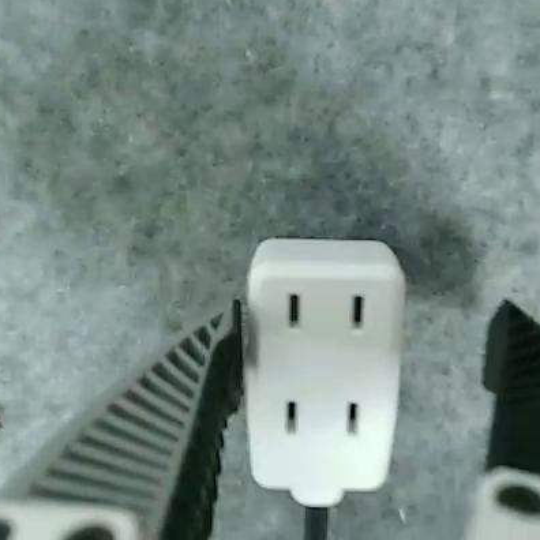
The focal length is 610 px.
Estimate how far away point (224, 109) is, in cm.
13.0
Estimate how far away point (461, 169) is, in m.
0.127
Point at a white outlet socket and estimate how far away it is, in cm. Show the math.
Pixel: (326, 362)
Endpoints: (244, 387), (398, 391)
Size in pixels = sqrt((398 - 244)^2 + (391 - 387)^2) = 154 px
Actual size: about 3.0 cm
Depth = focal length * actual size / size in pixels = 610 * 3.0 / 154 = 11.9 cm
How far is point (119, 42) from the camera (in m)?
0.129
